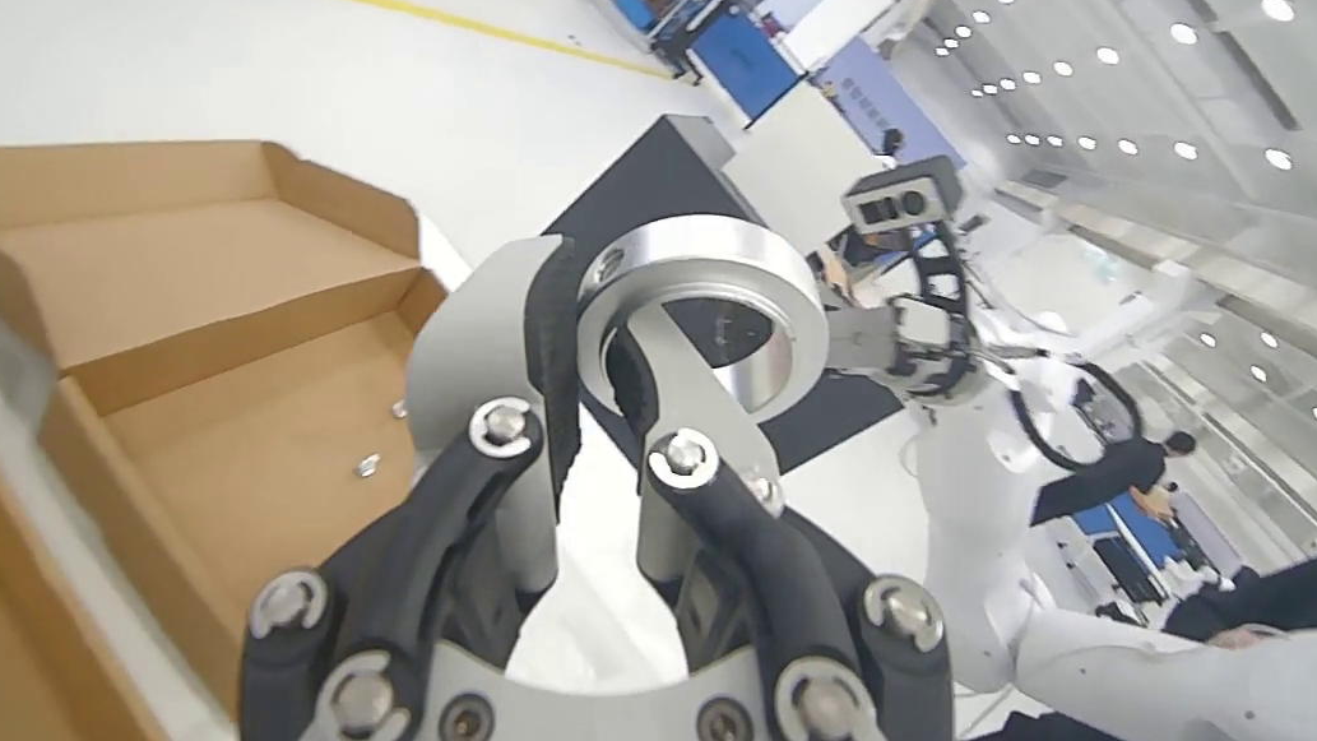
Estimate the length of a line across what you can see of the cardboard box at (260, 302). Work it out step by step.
True span ~ 34.0 cm
Edge pixels: (43, 444), (409, 206)
Span in the image = sqrt((409 - 43)**2 + (444 - 206)**2) = 437 px
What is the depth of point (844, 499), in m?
3.156
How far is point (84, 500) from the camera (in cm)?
33.6
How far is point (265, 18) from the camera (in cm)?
204.8
